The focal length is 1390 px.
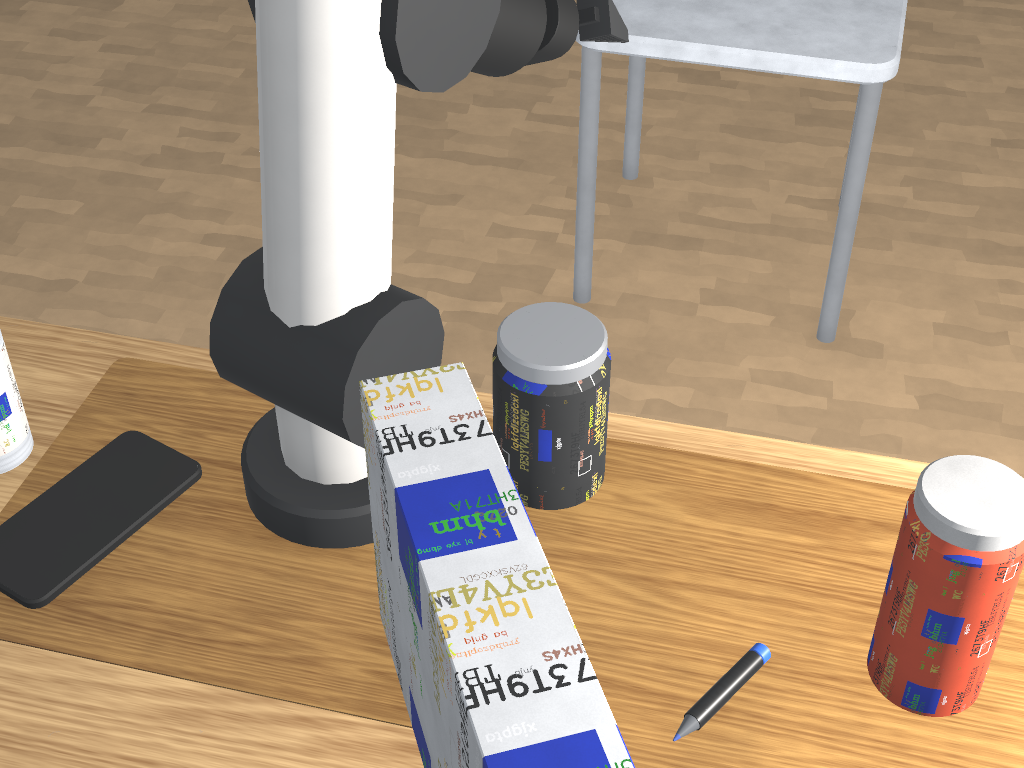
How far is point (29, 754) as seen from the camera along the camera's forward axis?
78.1cm

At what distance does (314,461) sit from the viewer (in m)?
0.886

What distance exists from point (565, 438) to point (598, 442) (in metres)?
0.032

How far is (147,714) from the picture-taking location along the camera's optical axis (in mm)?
802

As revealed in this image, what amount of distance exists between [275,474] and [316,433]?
2.15 inches

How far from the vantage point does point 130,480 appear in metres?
0.938

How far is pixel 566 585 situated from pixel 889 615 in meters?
0.203

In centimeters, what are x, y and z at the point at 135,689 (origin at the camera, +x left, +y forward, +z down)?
(22.1, 81.6, 17.9)

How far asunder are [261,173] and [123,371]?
0.305 m

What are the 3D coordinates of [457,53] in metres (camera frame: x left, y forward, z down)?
(0.031, 0.783, -0.186)

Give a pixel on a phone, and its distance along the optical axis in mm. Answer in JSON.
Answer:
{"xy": [89, 515], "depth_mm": 912}

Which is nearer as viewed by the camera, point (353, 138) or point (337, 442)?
point (353, 138)

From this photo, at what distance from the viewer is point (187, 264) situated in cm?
226.0

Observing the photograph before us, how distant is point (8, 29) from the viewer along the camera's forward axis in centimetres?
291.8

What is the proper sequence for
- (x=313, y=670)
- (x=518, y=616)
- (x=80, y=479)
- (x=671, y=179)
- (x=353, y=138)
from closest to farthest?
1. (x=518, y=616)
2. (x=353, y=138)
3. (x=313, y=670)
4. (x=80, y=479)
5. (x=671, y=179)

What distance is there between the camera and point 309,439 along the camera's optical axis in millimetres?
875

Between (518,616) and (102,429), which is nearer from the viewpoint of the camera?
(518,616)

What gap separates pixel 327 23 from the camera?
71.8 cm
